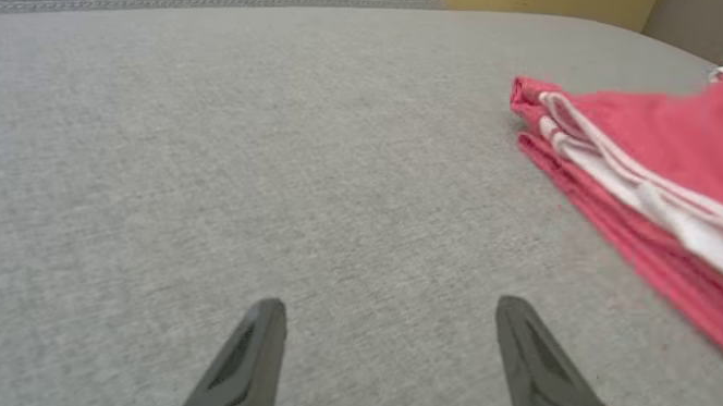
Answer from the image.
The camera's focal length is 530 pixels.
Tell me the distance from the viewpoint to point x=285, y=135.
19.5 cm or so.
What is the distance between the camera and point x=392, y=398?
11.5 cm from the camera.
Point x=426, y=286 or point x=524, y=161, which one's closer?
Point x=426, y=286, it seems.
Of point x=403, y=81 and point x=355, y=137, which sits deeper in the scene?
Point x=403, y=81 is further away.
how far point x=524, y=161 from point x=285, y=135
They're about 9.3 cm apart.
